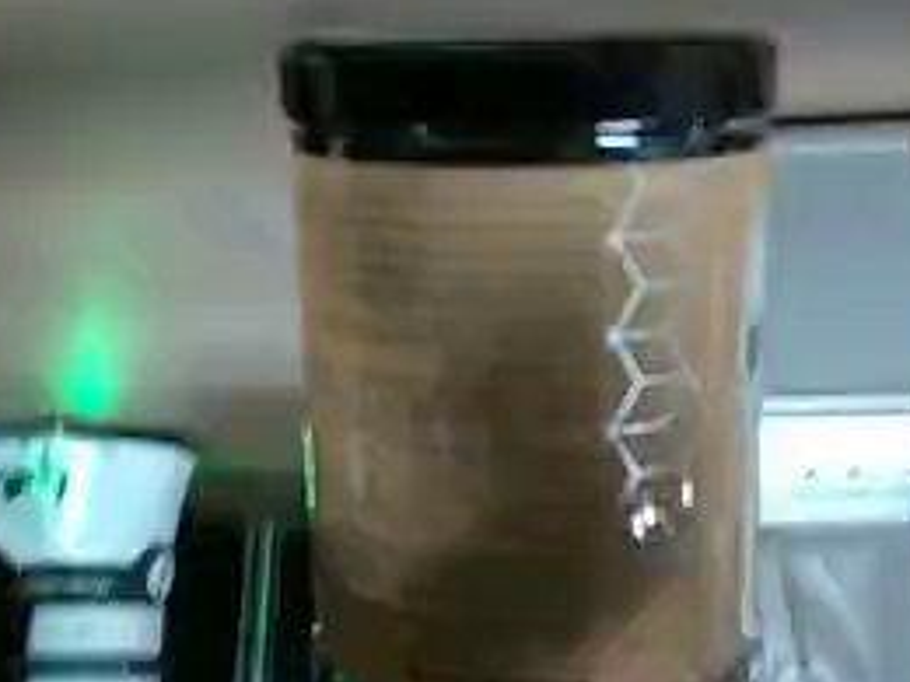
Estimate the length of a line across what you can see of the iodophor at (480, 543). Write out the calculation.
True span: about 3.8 cm
Edges: (316, 543), (750, 543)
Apparent span = 750 - 316 = 434 px
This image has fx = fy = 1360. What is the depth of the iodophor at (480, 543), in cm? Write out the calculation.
Distance from the camera = focal length * true span / apparent span = 1360 * 3.8 / 434 = 11.9 cm
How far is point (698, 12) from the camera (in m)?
0.443
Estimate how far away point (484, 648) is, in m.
0.114
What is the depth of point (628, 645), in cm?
11.5
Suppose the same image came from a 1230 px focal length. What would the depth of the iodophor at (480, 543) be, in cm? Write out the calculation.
Distance from the camera = focal length * true span / apparent span = 1230 * 3.8 / 434 = 10.8 cm
